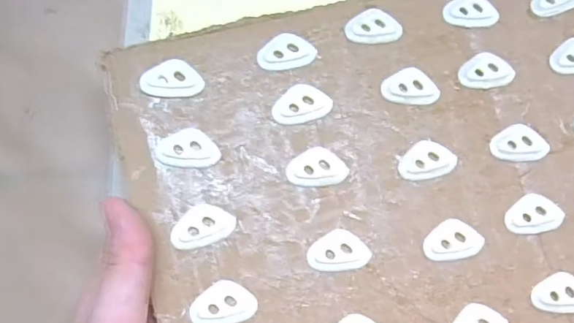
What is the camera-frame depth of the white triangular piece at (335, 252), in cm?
22.5
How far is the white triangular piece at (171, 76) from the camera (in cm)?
23.1
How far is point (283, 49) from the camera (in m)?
0.24
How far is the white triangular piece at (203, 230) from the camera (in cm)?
22.1
